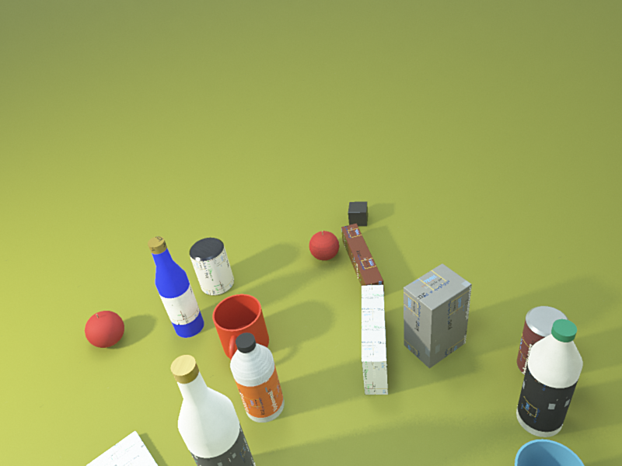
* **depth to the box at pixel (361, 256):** 44.2 in
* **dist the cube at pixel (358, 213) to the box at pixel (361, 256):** 6.2 in
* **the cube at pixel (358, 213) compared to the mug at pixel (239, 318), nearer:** the mug
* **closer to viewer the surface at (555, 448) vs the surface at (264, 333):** the surface at (555, 448)
